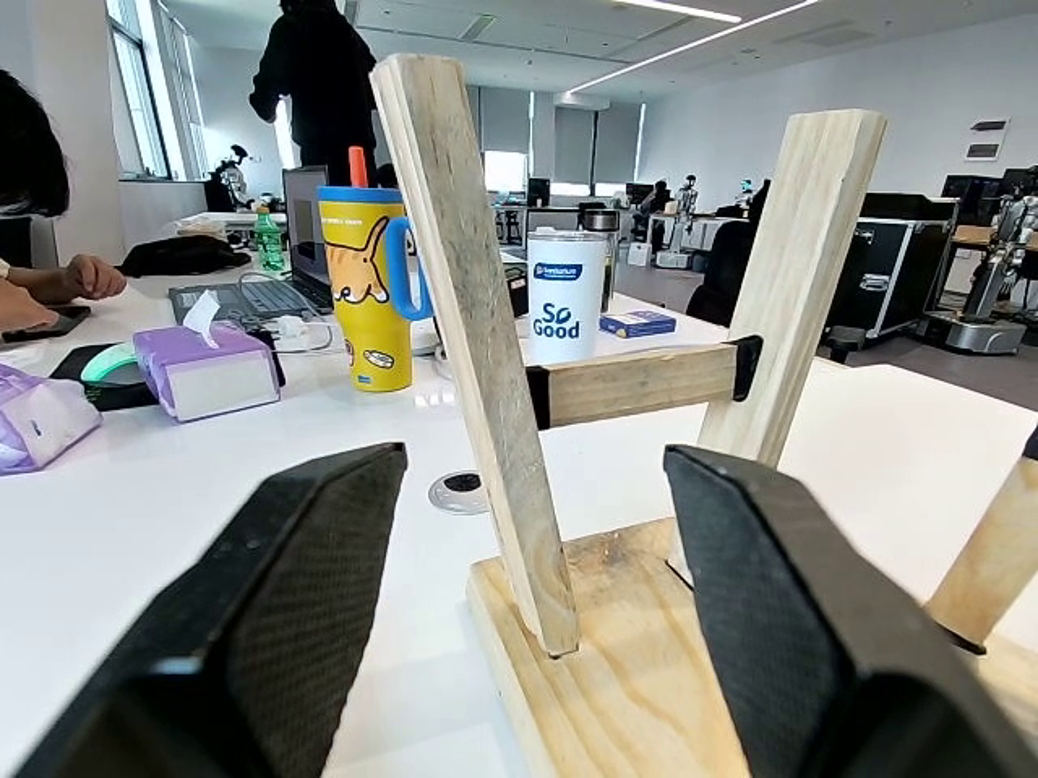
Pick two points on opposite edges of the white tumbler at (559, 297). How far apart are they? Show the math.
Physical size ≈ 7.8 cm
Endpoints: (529, 297), (600, 297)
Apparent size = 600 - 529 = 71 px
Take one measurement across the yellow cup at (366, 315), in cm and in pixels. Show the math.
Physical size ≈ 20.8 cm
Endpoints: (360, 188), (370, 391)
Apparent size = √((370 - 360)² + (391 - 188)²) = 203 px
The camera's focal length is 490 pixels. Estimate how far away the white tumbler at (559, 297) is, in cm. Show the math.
Distance from the camera = focal length · physical size / apparent size = 490 · 7.8 / 71 = 53.8 cm
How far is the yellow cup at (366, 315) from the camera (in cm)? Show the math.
Distance from the camera = focal length · physical size / apparent size = 490 · 20.8 / 203 = 50.2 cm
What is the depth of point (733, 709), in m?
0.07
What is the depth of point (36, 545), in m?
0.30
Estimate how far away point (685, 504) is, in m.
0.09
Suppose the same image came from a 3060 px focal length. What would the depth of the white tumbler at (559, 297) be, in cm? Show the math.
Distance from the camera = focal length · physical size / apparent size = 3060 · 7.8 / 71 = 336.2 cm
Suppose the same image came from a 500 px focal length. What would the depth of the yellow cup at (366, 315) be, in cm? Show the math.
Distance from the camera = focal length · physical size / apparent size = 500 · 20.8 / 203 = 51.2 cm
